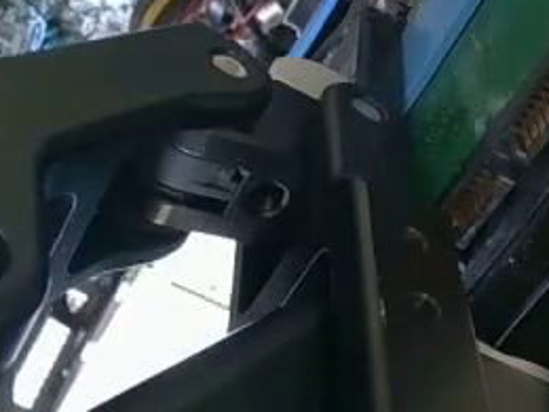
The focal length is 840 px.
depth of point <13, 332> - 7.2 cm
extra camera distance point <398, 36> compared to point <406, 222> - 5.5 cm
true distance point <406, 222> to point <412, 372> - 2.3 cm
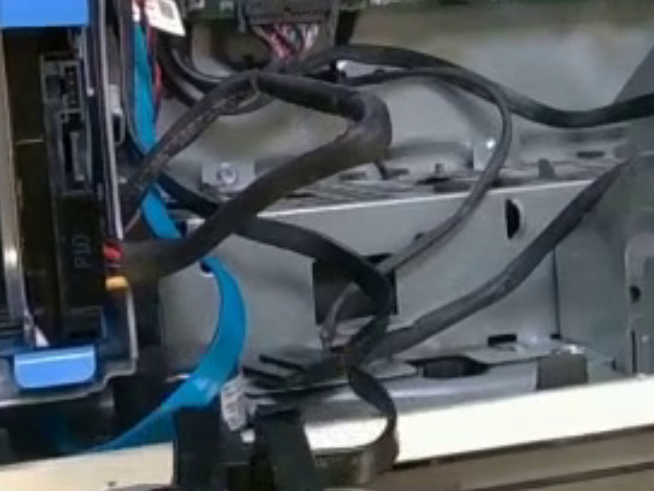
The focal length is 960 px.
depth of point <486, 468> - 20.9 cm
extra camera distance point <126, 140> compared to point <97, 393> - 5.8 cm
true distance point <609, 465> to point <390, 350> - 6.4 cm
